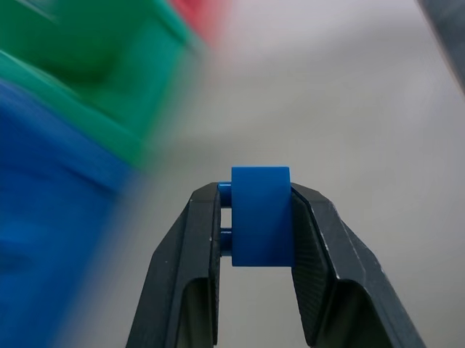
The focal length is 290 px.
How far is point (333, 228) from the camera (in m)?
0.067
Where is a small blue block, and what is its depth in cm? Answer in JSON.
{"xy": [260, 188], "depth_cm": 8.8}
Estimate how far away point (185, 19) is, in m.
0.213
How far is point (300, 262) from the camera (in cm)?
7.5
